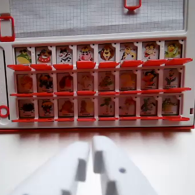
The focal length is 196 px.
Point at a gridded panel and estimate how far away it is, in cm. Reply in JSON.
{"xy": [94, 13], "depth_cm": 28.1}
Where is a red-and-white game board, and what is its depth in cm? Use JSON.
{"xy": [91, 61], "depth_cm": 26.6}
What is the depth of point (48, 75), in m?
0.302
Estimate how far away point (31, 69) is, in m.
0.294
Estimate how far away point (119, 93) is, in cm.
27.9
